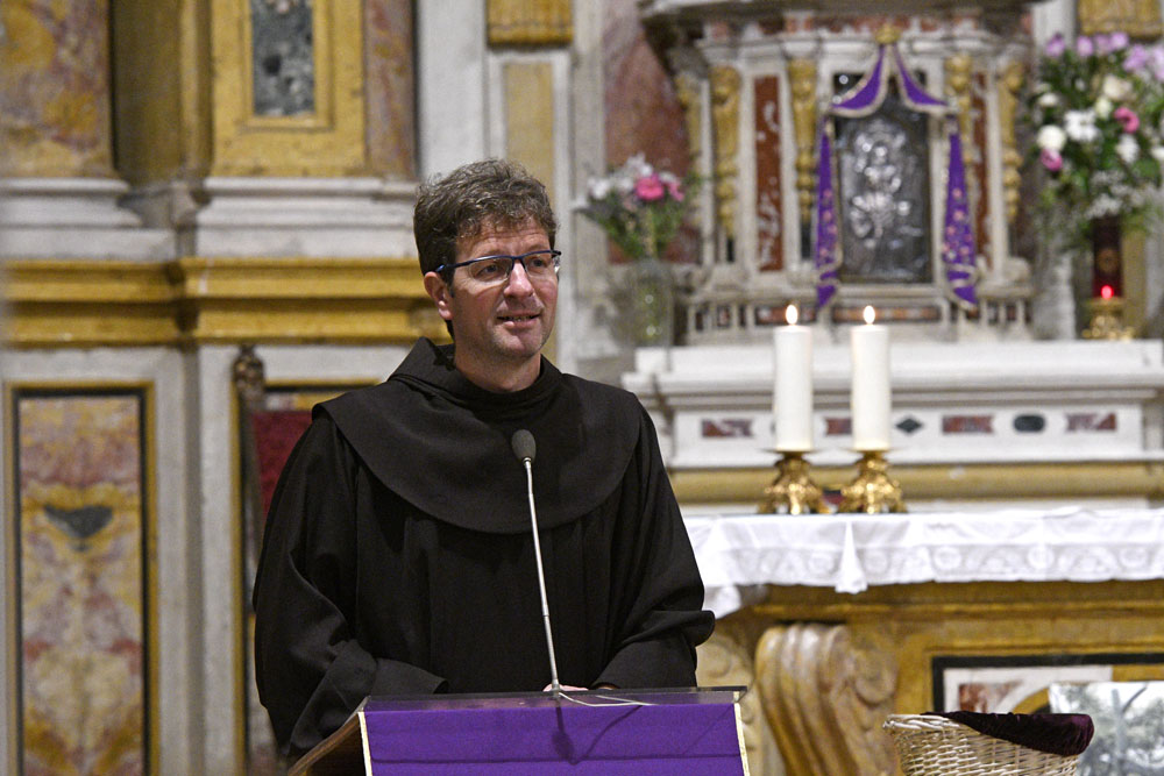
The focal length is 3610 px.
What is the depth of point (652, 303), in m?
14.133
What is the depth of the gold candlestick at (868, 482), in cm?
887.5
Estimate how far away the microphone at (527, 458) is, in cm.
530.9
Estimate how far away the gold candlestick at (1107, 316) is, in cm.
1428.1
